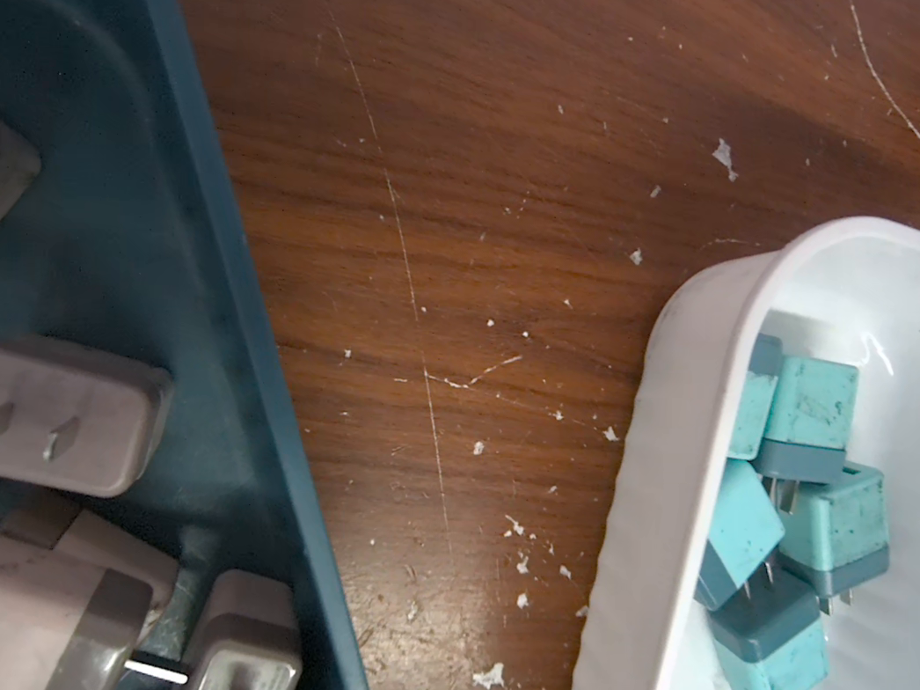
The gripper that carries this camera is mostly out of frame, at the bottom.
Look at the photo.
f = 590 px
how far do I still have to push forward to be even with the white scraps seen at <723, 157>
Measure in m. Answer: 0.186m
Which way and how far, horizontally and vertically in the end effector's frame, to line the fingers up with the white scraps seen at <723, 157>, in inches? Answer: 3.8in right, 1.8in up
